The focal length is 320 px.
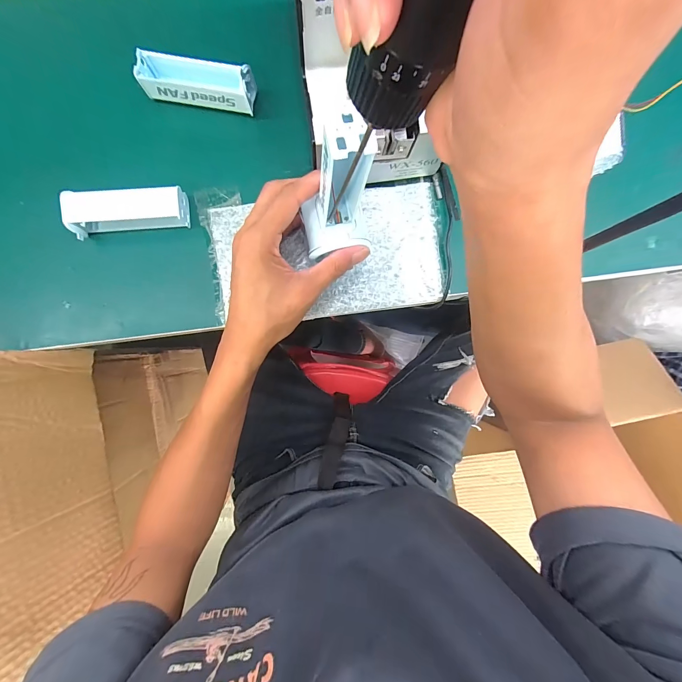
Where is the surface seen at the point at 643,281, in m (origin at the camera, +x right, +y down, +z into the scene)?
(0.651, -0.127, 0.686)

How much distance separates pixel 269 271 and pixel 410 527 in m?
0.28

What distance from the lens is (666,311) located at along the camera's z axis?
68.2cm

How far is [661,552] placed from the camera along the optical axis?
6.93 inches

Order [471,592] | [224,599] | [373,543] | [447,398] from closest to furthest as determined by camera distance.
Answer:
[471,592]
[224,599]
[373,543]
[447,398]

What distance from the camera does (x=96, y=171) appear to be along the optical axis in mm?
517

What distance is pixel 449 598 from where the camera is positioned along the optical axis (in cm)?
22.5

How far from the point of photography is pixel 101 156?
0.52m

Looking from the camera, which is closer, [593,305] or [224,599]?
[224,599]

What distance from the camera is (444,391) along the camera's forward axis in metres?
0.54

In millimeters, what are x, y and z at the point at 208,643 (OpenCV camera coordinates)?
(-91, 207, 218)

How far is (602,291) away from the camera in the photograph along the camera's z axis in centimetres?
75.9

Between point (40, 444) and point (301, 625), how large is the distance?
0.29m

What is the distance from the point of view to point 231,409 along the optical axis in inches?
11.57

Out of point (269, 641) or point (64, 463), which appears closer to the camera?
point (269, 641)

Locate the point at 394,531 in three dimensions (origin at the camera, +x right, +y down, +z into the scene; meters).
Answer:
(0.052, 0.187, 0.314)

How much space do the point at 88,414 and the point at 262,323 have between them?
9.55 inches

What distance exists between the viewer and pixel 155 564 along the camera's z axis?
0.950 feet

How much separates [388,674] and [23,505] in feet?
1.09

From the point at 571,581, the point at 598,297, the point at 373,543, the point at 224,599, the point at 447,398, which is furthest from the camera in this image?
the point at 598,297

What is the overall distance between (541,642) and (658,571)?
7.5 centimetres

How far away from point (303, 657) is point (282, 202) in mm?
307

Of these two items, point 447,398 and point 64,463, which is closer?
point 64,463
